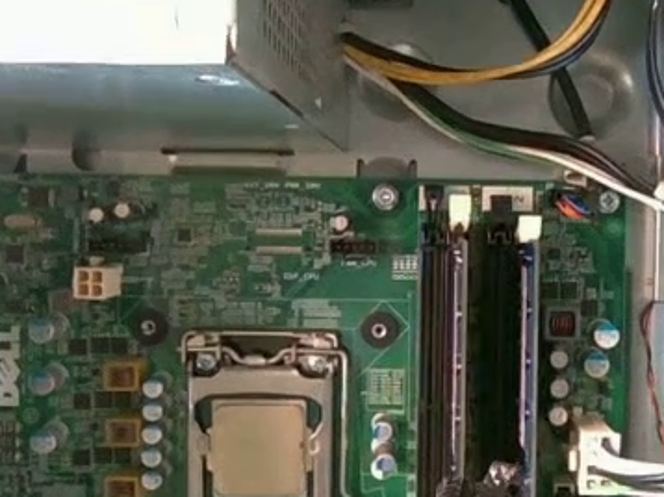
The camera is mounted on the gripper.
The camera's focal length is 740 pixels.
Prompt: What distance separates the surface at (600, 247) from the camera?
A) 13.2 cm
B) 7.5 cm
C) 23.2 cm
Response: C

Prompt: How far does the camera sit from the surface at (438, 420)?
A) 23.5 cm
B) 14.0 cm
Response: A

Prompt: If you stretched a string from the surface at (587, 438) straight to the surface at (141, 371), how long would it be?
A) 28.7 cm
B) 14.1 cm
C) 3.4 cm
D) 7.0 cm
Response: B

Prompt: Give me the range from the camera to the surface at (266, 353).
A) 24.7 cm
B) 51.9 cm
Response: A

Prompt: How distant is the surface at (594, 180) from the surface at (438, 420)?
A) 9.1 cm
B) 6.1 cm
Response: A

